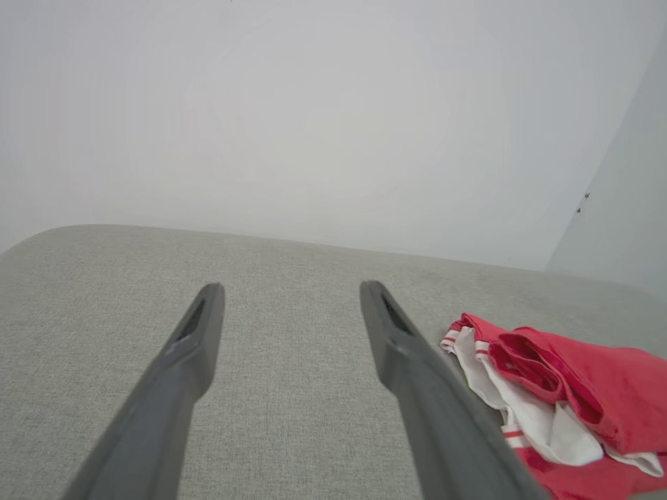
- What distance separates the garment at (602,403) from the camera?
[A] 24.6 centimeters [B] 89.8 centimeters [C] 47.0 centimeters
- A
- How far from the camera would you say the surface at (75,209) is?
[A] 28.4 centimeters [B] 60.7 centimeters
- B
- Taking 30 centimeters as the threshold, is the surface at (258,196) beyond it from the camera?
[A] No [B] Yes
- B
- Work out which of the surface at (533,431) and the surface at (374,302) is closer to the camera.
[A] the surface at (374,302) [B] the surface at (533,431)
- A
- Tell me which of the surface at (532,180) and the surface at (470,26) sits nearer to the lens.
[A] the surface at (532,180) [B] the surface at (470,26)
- B
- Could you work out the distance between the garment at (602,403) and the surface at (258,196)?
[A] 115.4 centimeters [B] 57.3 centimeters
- B
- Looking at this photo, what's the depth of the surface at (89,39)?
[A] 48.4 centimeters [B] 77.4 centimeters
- A
